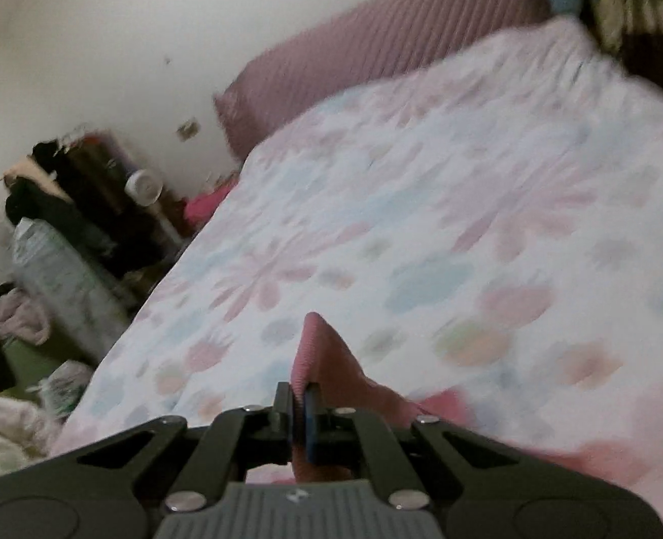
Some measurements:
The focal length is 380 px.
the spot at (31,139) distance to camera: 2.1 m
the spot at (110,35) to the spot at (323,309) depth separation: 1.2 m
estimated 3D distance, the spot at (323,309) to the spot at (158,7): 2.3 m
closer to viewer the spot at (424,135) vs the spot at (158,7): The spot at (424,135)
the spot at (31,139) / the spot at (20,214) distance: 0.9 m
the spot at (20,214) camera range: 1.7 m
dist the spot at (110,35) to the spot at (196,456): 2.9 m
